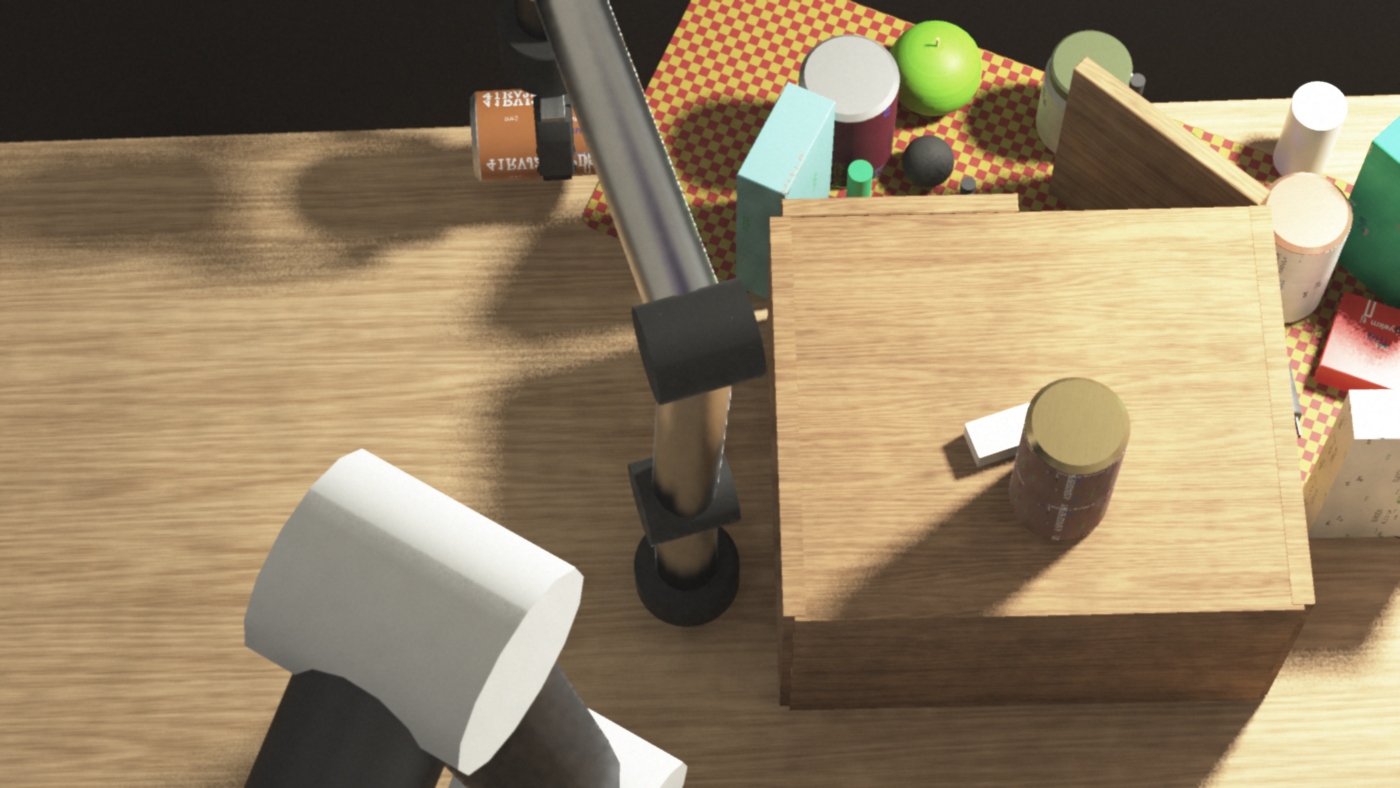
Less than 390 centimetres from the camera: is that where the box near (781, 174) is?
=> Yes.
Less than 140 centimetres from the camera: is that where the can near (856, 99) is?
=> No.
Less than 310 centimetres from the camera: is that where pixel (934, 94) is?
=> Yes.
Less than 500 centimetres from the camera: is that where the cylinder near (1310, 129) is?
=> Yes.
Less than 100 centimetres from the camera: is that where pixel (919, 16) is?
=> No.
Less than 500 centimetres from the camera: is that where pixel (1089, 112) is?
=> Yes.
